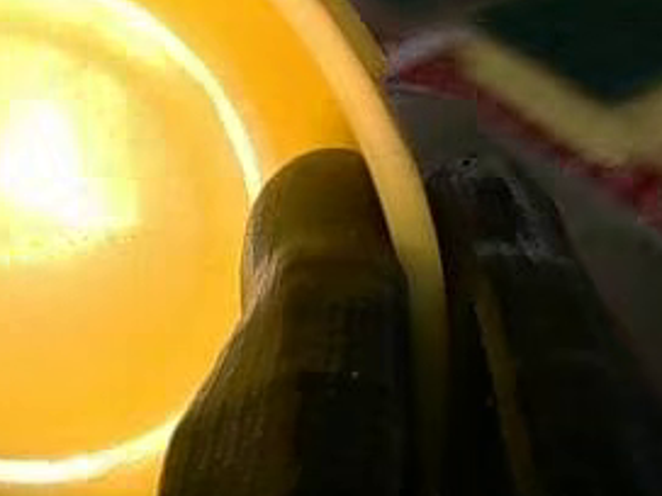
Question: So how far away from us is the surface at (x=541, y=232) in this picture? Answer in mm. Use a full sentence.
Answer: The range from the camera to the surface at (x=541, y=232) is 77 mm.

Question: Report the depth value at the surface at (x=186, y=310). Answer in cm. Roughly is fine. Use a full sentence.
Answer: Looking through the camera, the surface at (x=186, y=310) is about 13 cm away.

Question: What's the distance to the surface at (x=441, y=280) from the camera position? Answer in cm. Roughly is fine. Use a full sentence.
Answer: The camera sees the surface at (x=441, y=280) at a depth of 8 cm.

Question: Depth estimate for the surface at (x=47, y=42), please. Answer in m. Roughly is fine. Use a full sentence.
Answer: Looking through the camera, the surface at (x=47, y=42) is about 0.12 m away.

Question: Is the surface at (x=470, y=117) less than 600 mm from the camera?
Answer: yes

